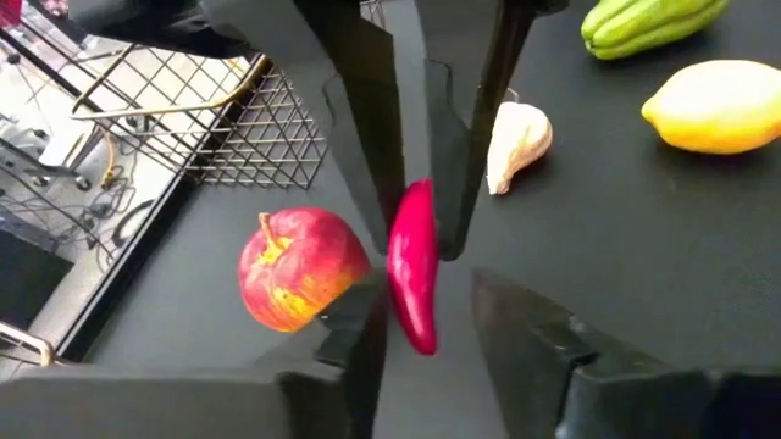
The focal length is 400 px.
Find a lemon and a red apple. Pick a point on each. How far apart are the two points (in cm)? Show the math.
Lemon: at (712, 111), depth ≈ 21.8 cm
Red apple: at (302, 261), depth ≈ 21.3 cm
Offset in the image plane ≈ 24.2 cm
Depth offset = 21.8 - 21.3 = 0.5 cm
Total distance = √(offset in the image plane² + depth offset²) = √(24.2² + 0.5²) = 24.2 cm
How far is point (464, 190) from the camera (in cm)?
10.0
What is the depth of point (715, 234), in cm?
22.2
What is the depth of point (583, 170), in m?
0.275
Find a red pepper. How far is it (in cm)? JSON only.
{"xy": [413, 251], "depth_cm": 10.3}
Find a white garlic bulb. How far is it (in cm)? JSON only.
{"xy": [521, 139], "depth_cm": 26.8}
